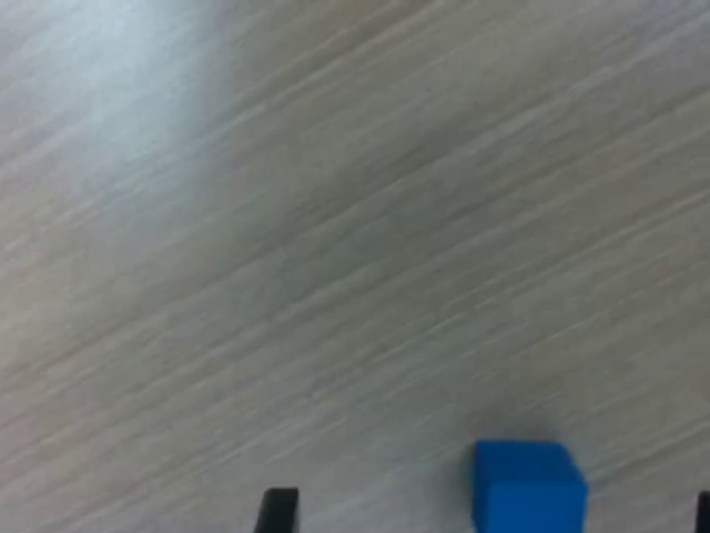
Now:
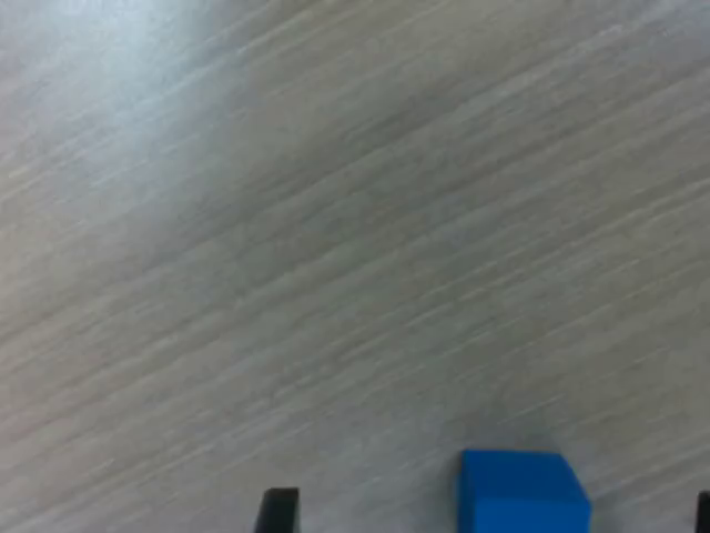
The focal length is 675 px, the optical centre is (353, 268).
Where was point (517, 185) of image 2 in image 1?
[523, 208]
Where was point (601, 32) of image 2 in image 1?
[595, 74]
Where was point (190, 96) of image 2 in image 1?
[234, 135]
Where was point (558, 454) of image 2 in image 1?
[559, 443]
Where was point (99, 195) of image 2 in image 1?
[155, 224]
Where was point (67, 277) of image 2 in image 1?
[127, 296]
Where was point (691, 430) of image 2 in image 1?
[679, 417]
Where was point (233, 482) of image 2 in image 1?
[277, 473]
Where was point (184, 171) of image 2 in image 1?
[230, 201]
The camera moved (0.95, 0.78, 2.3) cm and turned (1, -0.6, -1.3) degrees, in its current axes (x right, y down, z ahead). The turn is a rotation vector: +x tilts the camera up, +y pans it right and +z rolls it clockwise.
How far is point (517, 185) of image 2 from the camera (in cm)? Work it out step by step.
Match in image 1: (523, 208)
Lens distortion: small
Corrected for the turn = (523, 208) rotated by (-1, 0.6, 1.3) degrees = (531, 224)
Shift in y = 224 - 185 = 39 px
Pixels from centre = 224 - 268 = -44 px
Depth = (focal length · move down - pixels from centre · move ahead) / shift = (675 · 0.78 - (-44) · 2.3) / 39 = (526.5 - (-101.2)) / 39 = 627.7 / 39 = 16.1 cm
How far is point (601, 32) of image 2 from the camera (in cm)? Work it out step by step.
Match in image 1: (595, 74)
Lens distortion: small
Corrected for the turn = (595, 74) rotated by (-1, 0.6, 1.3) degrees = (606, 92)
Shift in y = 92 - 32 = 60 px
Pixels from centre = 92 - 268 = -176 px
Depth = (focal length · move down - pixels from centre · move ahead) / shift = (675 · 0.78 - (-176) · 2.3) / 60 = (526.5 - (-404.8)) / 60 = 931.3 / 60 = 15.5 cm
